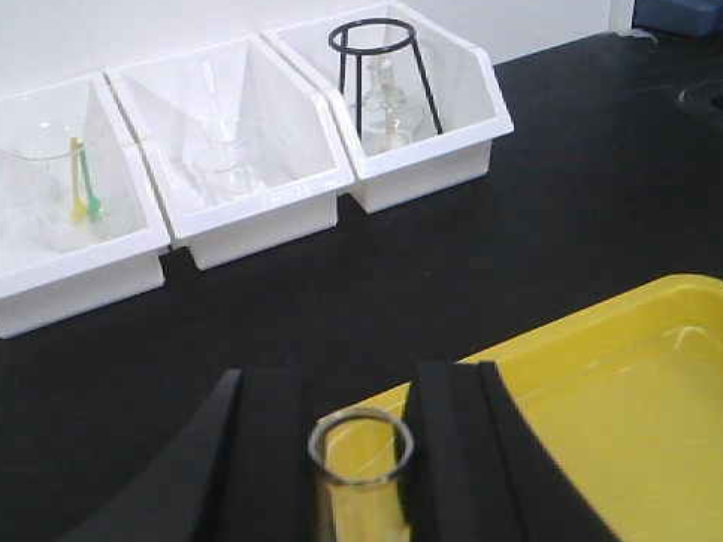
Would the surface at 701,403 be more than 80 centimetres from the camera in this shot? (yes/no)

No.

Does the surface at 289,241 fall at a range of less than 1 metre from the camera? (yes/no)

Yes.

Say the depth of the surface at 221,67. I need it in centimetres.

74.3 centimetres.

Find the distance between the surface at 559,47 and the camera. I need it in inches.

36.3 inches.

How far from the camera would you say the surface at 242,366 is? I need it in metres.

0.533 metres.

